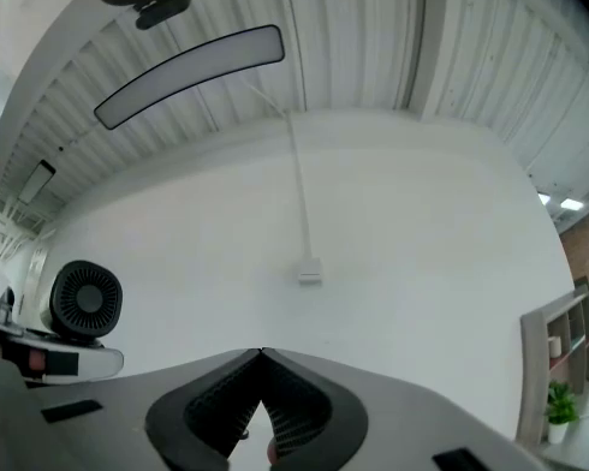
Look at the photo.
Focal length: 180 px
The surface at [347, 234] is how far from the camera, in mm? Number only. 761
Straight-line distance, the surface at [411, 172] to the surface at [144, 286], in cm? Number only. 152.4
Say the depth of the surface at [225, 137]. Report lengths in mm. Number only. 1253
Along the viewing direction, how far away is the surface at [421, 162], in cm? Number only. 95.3
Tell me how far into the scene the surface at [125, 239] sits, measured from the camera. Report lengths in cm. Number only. 88.0
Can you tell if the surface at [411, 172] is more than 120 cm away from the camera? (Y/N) N.
